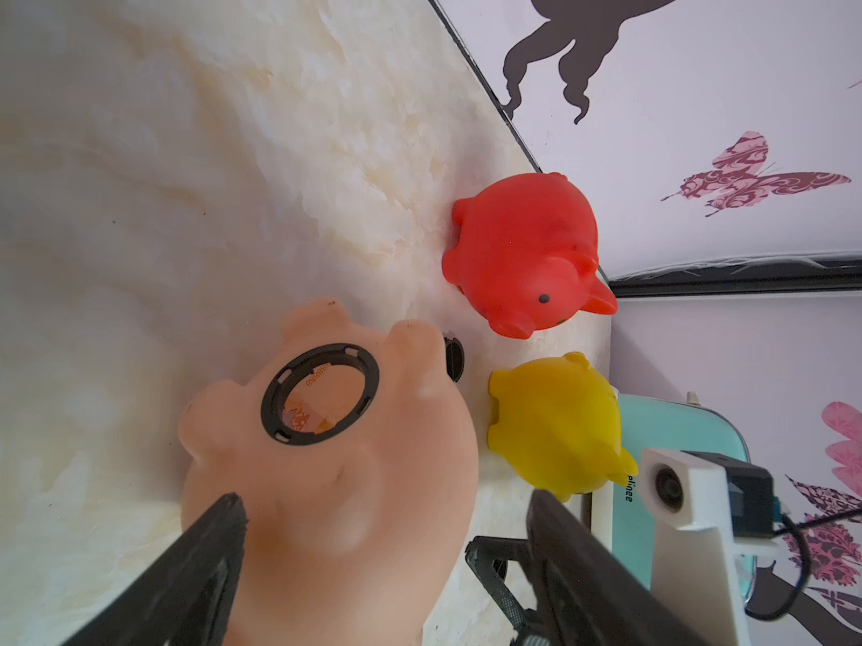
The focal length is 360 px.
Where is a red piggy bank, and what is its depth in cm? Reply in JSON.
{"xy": [520, 263], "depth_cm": 24.6}
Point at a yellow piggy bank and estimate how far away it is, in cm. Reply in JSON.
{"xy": [556, 432], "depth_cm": 30.0}
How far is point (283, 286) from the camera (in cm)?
19.0
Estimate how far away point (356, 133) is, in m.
0.23
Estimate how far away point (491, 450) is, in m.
0.36
